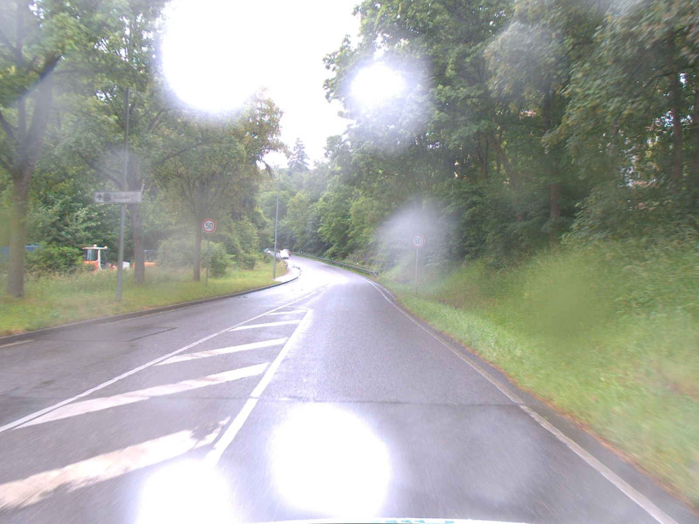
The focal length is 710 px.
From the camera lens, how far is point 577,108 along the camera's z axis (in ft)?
48.4

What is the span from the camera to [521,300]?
22.9 meters

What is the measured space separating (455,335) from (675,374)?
21.3ft

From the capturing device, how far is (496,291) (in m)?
27.9

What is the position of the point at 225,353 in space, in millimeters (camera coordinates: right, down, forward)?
(-2054, 1438, 11711)

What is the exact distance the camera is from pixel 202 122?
33.9 metres

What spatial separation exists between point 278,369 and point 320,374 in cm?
67

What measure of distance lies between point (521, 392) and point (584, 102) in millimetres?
8195

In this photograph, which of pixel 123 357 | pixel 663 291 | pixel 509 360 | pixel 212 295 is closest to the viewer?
pixel 509 360

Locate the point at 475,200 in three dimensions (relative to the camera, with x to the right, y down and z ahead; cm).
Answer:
(747, -347, 4150)

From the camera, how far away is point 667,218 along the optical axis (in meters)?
17.8

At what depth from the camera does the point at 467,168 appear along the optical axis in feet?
171

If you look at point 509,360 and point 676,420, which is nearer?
point 676,420

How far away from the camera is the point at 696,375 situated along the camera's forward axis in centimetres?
815

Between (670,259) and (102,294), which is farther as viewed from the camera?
(102,294)

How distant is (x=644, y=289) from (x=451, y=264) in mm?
32507

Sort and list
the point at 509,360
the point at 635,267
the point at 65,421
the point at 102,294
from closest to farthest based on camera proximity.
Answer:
the point at 65,421 → the point at 509,360 → the point at 635,267 → the point at 102,294

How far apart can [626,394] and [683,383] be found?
1198mm

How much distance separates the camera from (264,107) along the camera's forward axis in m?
36.7

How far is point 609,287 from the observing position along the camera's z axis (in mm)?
15943

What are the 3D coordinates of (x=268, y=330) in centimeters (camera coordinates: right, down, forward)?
(-179, 145, 1562)

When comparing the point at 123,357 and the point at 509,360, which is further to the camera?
the point at 123,357

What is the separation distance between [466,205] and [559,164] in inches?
555
